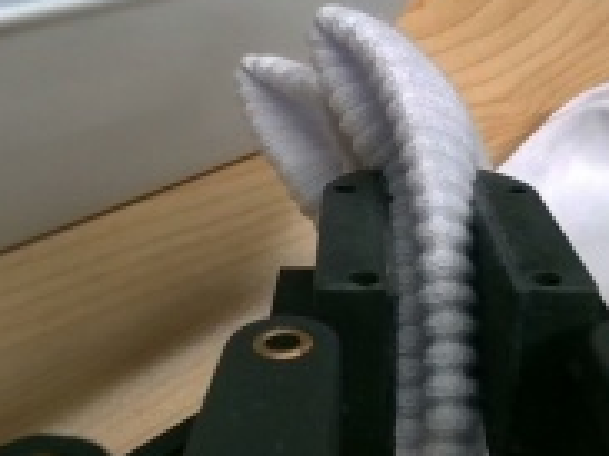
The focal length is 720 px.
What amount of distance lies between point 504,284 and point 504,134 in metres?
0.291

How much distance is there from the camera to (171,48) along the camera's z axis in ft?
0.673

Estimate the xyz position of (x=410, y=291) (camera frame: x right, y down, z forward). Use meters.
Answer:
(0.016, 0.009, 0.108)

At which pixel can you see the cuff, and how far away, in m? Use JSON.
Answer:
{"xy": [404, 124], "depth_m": 0.127}

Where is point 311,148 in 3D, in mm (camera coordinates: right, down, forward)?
(2, -20, 180)

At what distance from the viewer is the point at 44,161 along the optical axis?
0.707 ft

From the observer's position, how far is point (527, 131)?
1.207 feet

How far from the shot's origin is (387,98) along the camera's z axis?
0.447 ft

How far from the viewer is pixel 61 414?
0.718 ft

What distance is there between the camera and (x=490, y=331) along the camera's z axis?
91mm

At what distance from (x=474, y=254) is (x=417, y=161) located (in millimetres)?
21

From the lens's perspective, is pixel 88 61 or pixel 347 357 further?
pixel 88 61

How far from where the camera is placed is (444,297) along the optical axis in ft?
0.325

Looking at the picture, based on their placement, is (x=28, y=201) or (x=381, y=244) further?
(x=28, y=201)

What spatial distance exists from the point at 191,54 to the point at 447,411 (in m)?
0.150

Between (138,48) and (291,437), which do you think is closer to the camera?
(291,437)

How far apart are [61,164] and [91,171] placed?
1.5 centimetres

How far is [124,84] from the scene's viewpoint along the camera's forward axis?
0.208 metres
